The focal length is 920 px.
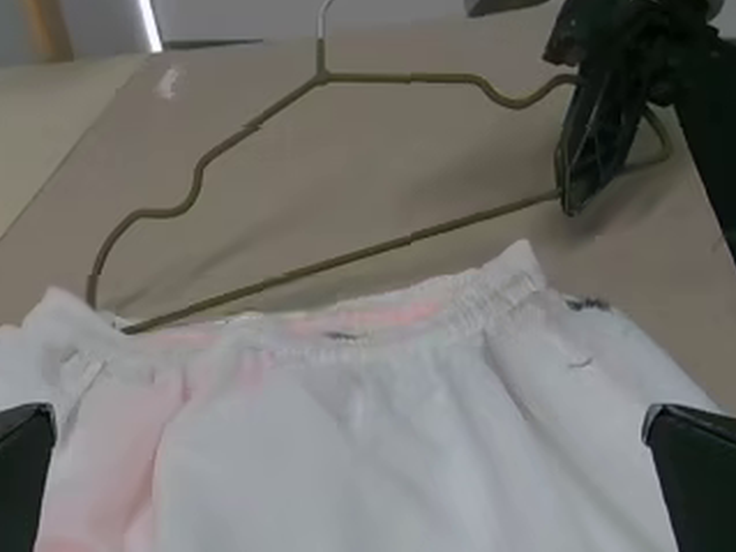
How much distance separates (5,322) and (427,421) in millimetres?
249

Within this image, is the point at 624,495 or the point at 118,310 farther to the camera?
the point at 118,310

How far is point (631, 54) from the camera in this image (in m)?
0.439

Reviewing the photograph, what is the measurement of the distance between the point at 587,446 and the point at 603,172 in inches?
6.81

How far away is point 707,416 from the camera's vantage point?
10.1 cm

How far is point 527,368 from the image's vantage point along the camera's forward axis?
37.7 cm

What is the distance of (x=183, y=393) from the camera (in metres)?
0.389

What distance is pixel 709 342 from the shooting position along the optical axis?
39.8cm

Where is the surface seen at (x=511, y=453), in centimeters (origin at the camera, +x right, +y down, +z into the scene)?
(5.1, 6.4, 33.5)

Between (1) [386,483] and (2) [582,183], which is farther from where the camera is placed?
(2) [582,183]

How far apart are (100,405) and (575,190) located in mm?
247

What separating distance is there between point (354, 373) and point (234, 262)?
0.440ft

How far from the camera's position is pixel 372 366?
39.1cm

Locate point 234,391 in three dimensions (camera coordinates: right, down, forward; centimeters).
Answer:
(-5.7, 4.9, 38.7)

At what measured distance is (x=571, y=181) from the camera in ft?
1.509

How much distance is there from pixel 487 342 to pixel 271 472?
114 mm

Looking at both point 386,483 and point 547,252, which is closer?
point 386,483

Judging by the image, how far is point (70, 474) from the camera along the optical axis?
0.348m

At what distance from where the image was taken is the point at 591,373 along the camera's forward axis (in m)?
0.366

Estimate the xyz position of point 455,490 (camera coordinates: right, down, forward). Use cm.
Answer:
(3.0, 7.5, 32.2)
